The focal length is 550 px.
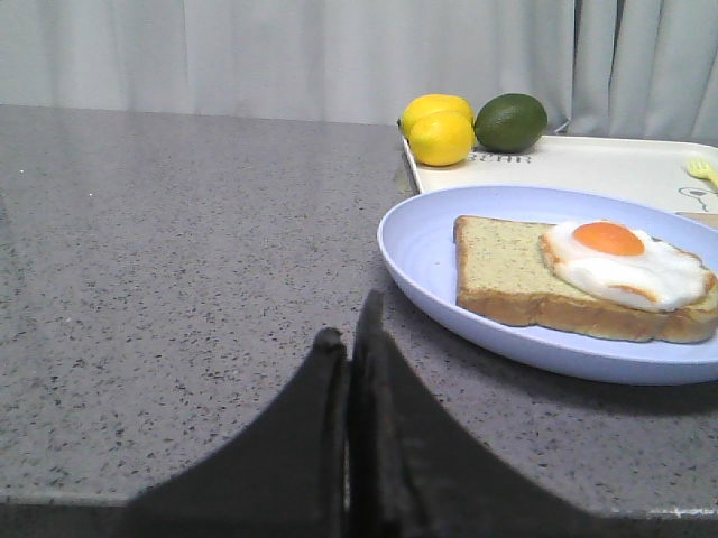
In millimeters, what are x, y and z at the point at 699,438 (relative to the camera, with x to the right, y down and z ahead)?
(139, 80, 226)

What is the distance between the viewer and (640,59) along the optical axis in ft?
2.406

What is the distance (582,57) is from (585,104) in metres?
0.065

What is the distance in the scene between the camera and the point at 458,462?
71 mm

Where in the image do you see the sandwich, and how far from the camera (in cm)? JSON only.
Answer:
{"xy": [583, 275], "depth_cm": 28.3}

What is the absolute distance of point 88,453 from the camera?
0.203 m

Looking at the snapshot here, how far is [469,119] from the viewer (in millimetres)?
605

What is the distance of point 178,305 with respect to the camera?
0.991ft

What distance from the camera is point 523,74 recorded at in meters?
0.755

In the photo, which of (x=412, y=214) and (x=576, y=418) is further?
(x=412, y=214)

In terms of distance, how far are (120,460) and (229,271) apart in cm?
15.2

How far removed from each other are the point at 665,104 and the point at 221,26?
606 mm

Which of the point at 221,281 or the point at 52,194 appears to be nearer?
the point at 221,281

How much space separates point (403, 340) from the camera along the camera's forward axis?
281mm

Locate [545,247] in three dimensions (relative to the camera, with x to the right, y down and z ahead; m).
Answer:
(0.106, 0.002, 0.315)

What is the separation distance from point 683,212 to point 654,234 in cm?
11.6

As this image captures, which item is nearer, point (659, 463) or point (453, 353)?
point (659, 463)

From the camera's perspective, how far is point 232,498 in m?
0.058
